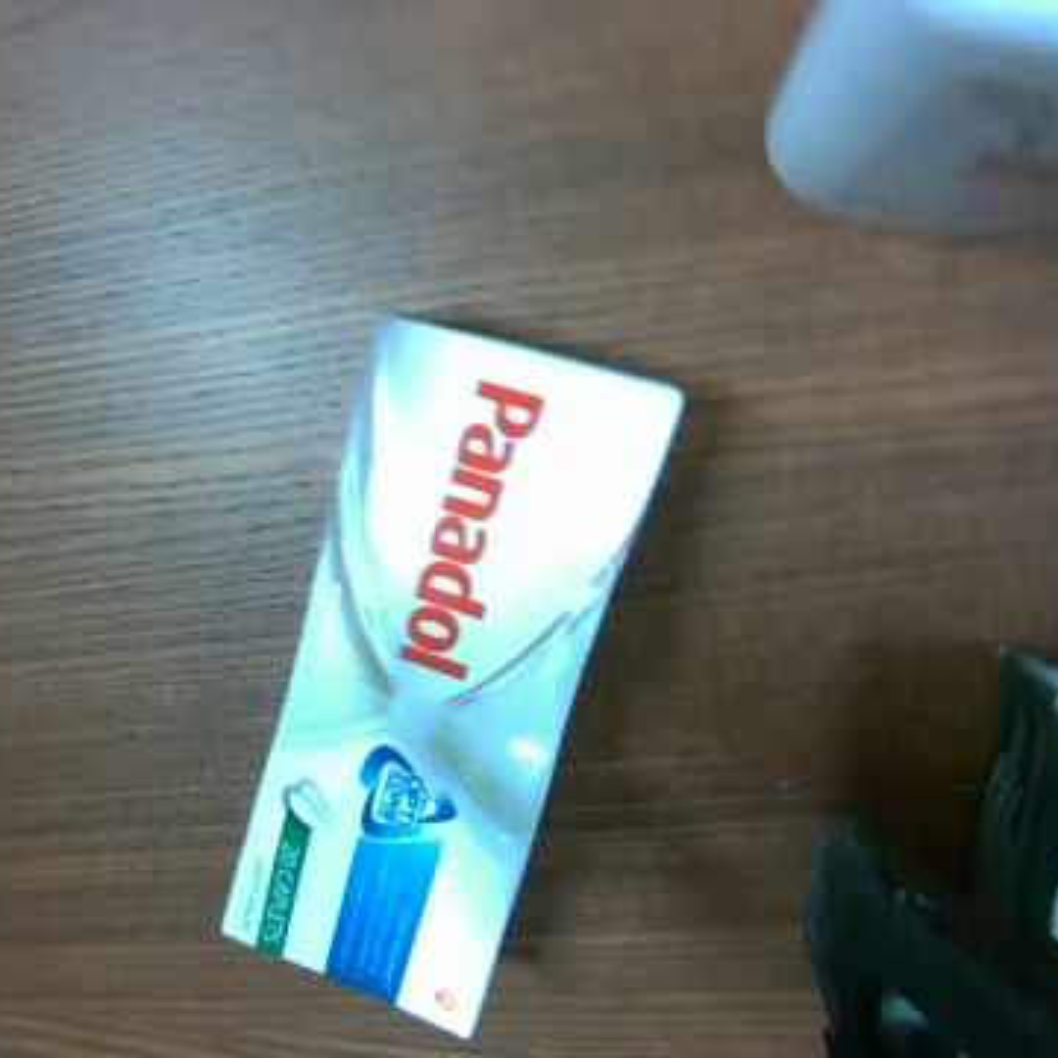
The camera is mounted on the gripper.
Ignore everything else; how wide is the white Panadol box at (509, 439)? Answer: Probably around 5 cm.
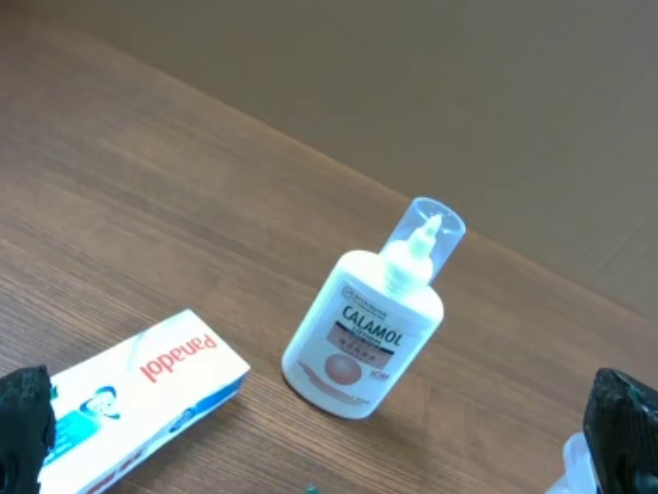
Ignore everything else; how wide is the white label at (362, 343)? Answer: Probably around 5 cm.
